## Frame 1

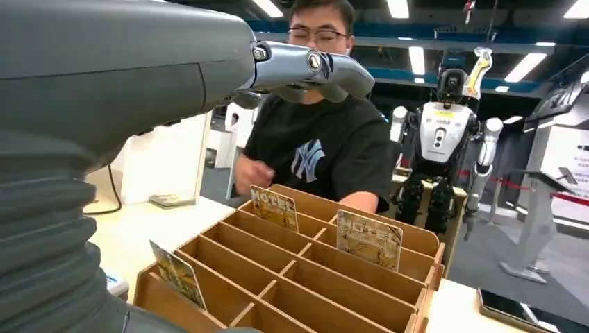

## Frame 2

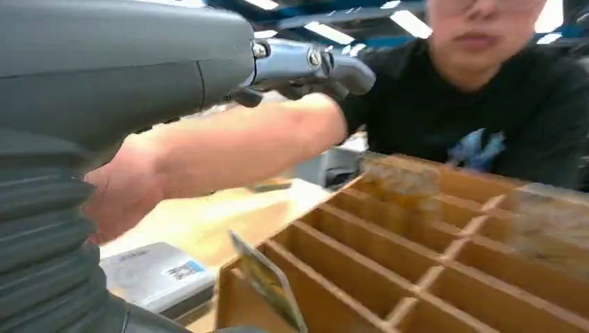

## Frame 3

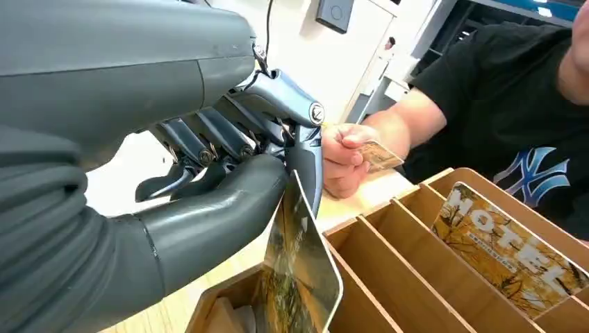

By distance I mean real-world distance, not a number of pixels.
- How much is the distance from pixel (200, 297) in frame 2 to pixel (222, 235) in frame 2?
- 0.15 m
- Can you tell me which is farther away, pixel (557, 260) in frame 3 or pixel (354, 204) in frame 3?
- Pixel (354, 204) in frame 3
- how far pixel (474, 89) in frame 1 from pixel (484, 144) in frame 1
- 0.31 m
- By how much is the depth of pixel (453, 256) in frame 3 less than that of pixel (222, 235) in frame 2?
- 0.27 m
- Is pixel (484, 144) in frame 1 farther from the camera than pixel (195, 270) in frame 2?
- Yes
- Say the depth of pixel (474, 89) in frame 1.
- 1.62 m
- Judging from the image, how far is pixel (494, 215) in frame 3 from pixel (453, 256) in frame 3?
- 0.03 m
